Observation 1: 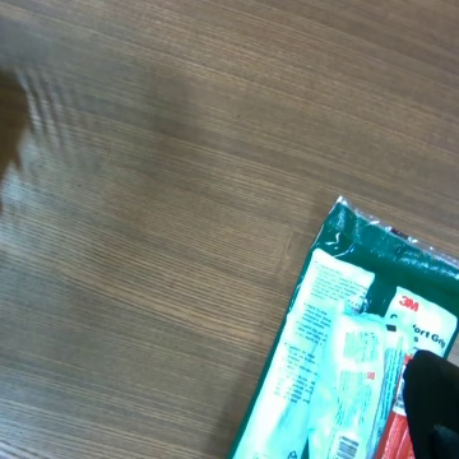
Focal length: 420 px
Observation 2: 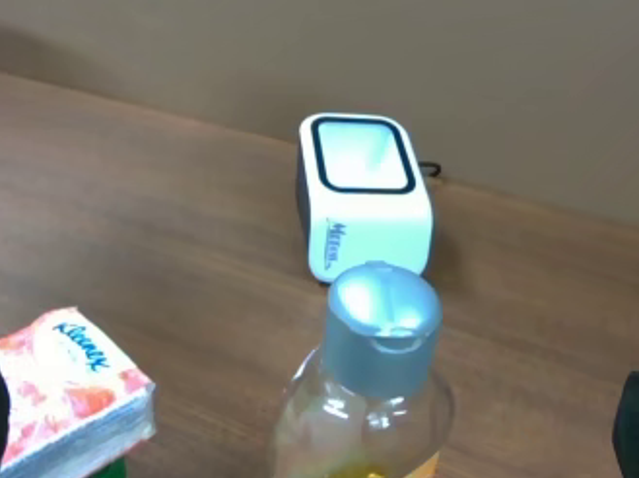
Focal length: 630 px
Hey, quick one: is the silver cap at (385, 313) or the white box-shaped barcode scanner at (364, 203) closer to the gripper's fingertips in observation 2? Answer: The silver cap.
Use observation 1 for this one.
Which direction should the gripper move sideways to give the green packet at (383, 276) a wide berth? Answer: Left.
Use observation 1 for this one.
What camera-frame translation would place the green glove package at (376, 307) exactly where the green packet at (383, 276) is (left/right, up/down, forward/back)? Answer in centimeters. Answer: Right 0.8 centimeters / up 2.4 centimeters / forward 0.6 centimeters.
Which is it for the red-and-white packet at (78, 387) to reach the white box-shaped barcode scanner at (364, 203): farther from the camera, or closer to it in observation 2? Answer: Farther.
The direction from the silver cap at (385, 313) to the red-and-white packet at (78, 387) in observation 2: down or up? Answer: Down.
